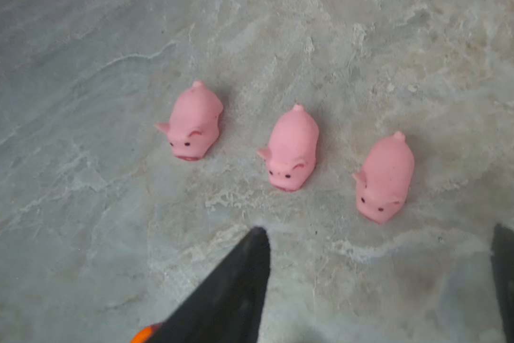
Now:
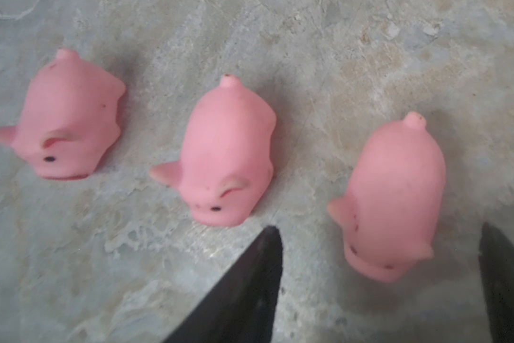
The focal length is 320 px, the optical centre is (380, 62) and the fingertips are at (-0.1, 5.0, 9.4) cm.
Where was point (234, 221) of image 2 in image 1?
[294, 187]
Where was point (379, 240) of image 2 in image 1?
[377, 195]
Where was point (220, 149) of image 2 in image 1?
[292, 143]
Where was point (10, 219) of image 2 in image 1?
[142, 184]
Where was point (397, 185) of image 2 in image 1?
[388, 167]
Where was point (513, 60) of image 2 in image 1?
[457, 110]
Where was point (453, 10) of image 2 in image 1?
[426, 78]
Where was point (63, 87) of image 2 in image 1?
[199, 103]
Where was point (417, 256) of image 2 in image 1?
[398, 206]
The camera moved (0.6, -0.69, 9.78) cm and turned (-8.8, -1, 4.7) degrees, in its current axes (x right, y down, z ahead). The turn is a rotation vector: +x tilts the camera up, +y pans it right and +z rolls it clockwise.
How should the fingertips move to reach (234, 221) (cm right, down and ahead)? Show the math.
In image 1: (294, 187)
Lens distortion: small
Without the rotation = (294, 187) rotated by (8.8, 1, -4.7) degrees = (312, 139)
Shift in y = 139 - 221 = -82 px
Pixels from centre = 139 - 62 = 77 px
Depth = (focal length · move down - pixels from centre · move ahead) / shift = (320 · (-0.69) - 77 · 9.78) / (-82) = (-220.8 - 753.06) / (-82) = -973.86 / (-82) = 11.9 cm
Right of the camera ≈ -5.4 cm
Down from the camera ≈ 5.5 cm
Offset = (right, down, depth) - fingertips = (-5.4, 5.5, 11.9) - (-0.1, 5.0, 9.4) = (-5.3, 0.5, 2.5) cm
Between the fingers? no
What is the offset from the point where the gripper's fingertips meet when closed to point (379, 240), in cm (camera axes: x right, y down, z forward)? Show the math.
In image 1: (377, 195)
Lens distortion: small
Without the rotation = (377, 195) rotated by (8.8, 1, -4.7) degrees = (391, 140)
Shift in y = 140 - 240 = -100 px
Pixels from centre = 140 - 62 = 78 px
Depth = (focal length · move down - pixels from centre · move ahead) / shift = (320 · (-0.69) - 78 · 9.78) / (-100) = (-220.8 - 762.84) / (-100) = -983.64 / (-100) = 9.8 cm
Right of the camera ≈ 0.0 cm
Down from the camera ≈ 5.1 cm
Offset = (right, down, depth) - fingertips = (0.0, 5.1, 9.8) - (-0.1, 5.0, 9.4) = (0.1, 0.1, 0.4) cm
Between the fingers? yes
